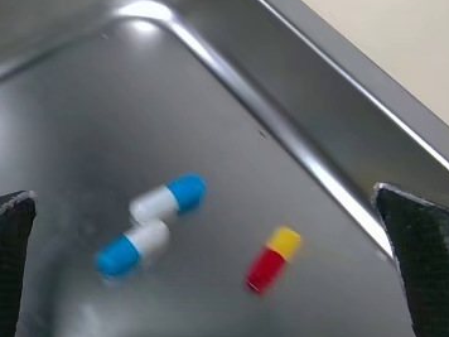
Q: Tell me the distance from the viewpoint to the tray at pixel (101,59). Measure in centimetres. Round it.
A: 18 centimetres.
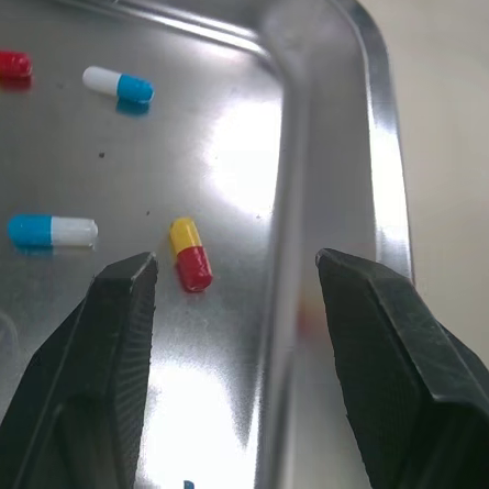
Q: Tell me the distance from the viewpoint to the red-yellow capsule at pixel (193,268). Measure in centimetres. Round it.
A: 11 centimetres.
